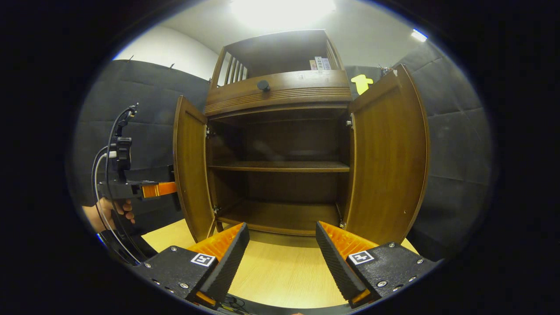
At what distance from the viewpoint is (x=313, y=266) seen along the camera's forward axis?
358 millimetres

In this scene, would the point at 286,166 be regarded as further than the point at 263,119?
No

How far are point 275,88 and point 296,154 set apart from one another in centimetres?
44.3

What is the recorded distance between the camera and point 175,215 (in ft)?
3.034

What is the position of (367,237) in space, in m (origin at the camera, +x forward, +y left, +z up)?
(0.234, -0.206, -0.212)

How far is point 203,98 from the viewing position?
117.1 cm

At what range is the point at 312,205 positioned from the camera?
0.753 metres

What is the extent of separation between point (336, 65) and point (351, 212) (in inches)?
26.30

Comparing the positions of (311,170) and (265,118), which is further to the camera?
(265,118)

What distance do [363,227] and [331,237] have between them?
26.6 centimetres

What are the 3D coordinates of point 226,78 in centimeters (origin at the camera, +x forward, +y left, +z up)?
(58.7, 27.5, 46.0)

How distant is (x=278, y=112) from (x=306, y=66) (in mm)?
541

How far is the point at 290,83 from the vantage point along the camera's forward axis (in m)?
0.426

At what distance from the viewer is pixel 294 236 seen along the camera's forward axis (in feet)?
1.970

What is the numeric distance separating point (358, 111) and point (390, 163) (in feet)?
0.656

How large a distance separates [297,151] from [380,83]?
0.622 m

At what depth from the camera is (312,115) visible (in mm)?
552

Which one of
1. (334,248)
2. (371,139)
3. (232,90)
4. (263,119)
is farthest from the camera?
(263,119)

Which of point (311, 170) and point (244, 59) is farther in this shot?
point (244, 59)

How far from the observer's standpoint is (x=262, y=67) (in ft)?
2.597

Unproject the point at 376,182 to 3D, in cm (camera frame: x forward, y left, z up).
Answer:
(24.7, -20.5, -5.8)

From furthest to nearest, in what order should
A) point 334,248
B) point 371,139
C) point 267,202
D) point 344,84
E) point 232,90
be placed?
point 267,202, point 232,90, point 344,84, point 371,139, point 334,248

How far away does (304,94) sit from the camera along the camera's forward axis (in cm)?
41.5
